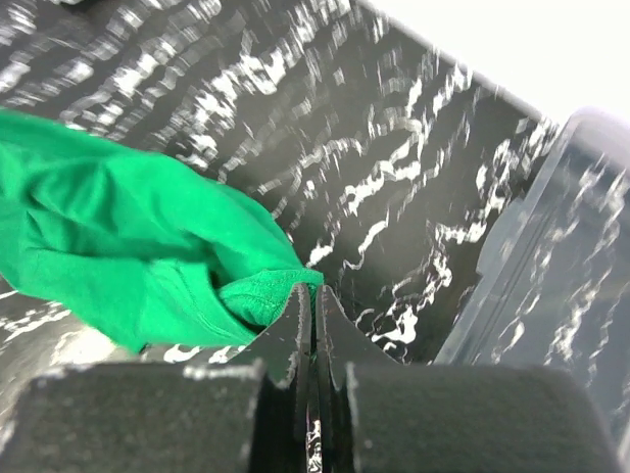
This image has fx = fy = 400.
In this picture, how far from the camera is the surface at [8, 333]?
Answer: approx. 0.396 m
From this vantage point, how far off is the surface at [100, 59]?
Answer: approx. 0.500 m
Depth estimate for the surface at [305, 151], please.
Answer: approx. 0.489 m
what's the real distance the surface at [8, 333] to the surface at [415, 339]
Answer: approx. 0.417 m
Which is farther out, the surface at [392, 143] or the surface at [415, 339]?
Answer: the surface at [392, 143]
